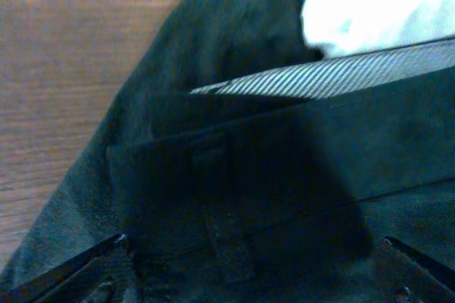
Which way should you move, and how far in each direction, so you point directly at the white garment seen at [351, 26]? Roughly is fine. Reply in plain English.
=> 0.05 m to the right and 0.07 m up, then it's aligned.
How far back from the lens is the white garment seen at [351, 26]? Roughly is fine. Answer in a sentence.
=> I'd estimate 0.14 m.
